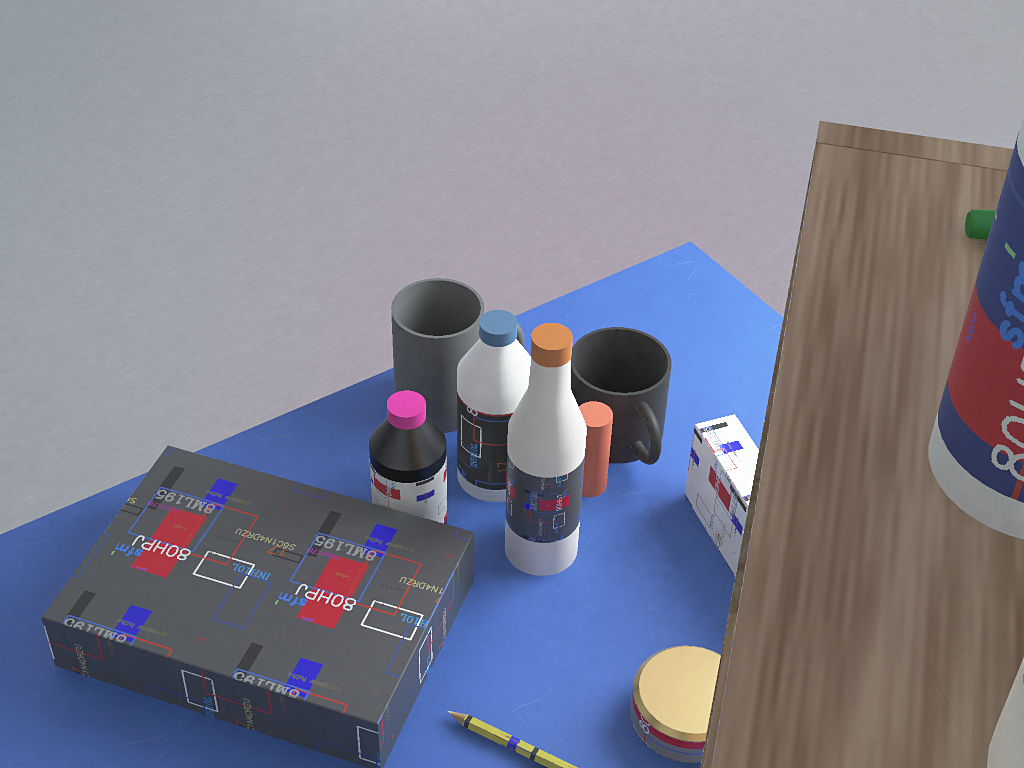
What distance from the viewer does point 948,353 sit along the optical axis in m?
0.533

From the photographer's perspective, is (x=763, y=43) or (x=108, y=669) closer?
(x=108, y=669)

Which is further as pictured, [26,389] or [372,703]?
[26,389]

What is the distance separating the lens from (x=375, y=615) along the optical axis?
1.145 metres

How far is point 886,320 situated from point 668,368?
773mm

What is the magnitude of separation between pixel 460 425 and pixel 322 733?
0.945 feet

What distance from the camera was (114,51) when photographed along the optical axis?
307.1cm

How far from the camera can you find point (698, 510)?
1300 mm

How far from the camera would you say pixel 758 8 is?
3.250m

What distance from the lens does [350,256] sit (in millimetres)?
2611

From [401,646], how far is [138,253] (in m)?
1.630

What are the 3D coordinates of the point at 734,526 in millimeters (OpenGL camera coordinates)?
(177, -113, -1233)

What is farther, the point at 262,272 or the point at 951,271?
the point at 262,272

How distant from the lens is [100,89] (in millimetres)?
2970

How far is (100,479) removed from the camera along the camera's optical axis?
2.224m

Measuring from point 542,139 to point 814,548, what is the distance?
2.464 meters

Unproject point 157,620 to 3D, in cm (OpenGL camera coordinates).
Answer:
(-26.0, -17.3, -113.7)
